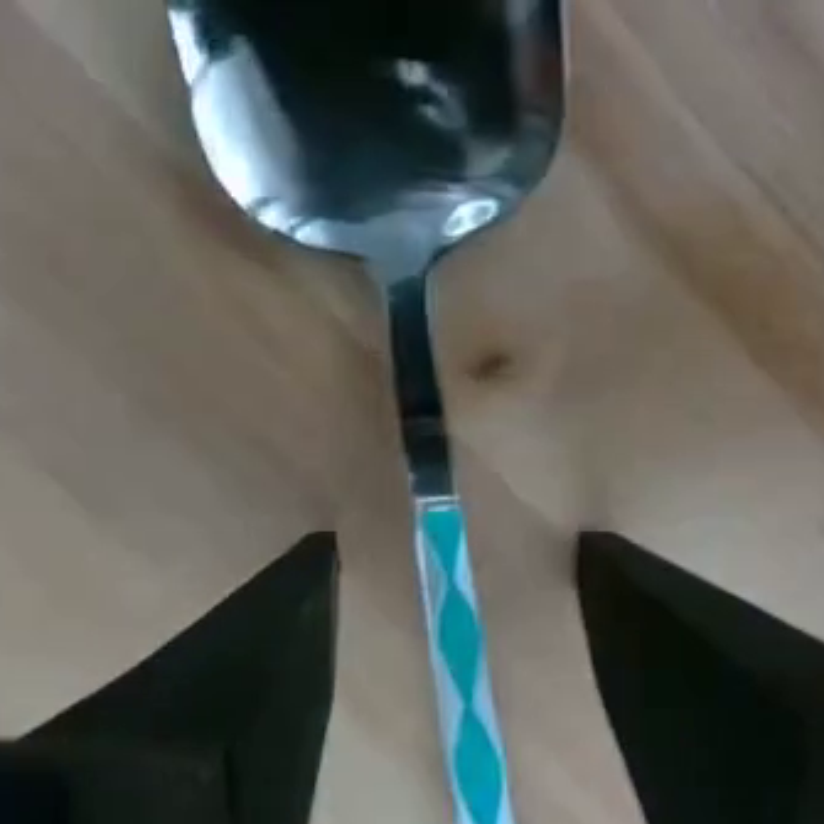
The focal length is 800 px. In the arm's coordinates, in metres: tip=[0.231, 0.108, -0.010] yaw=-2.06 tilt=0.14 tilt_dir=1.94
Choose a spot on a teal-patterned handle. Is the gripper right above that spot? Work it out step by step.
Teal-patterned handle: pixel (466, 704)
Going straight down, the gripper lands at: (479, 571)
Offset right in the image ≈ -0.001 m
Offset up in the image ≈ -0.019 m
Image right, in the arm's axes = (cos(yaw), sin(yaw)) = (cos(-2.06), sin(-2.06)) = (-0.470, -0.883)
Image up, in the arm's axes = (-sin(yaw), cos(yaw)) = (0.883, -0.470)
Move = offset right · image right + offset up · image up = -0.001 · (-0.470, -0.883) + (-0.019) · (0.883, -0.470) = (-0.016, 0.010) m
New position = tip + move = (0.231, 0.108) + (-0.016, 0.010) = (0.215, 0.118) m
Length of the move = √((-0.016)² + 0.010²) = 0.019 m
Lined up (within 0.02 m)? 0.019 < 0.02, so yes
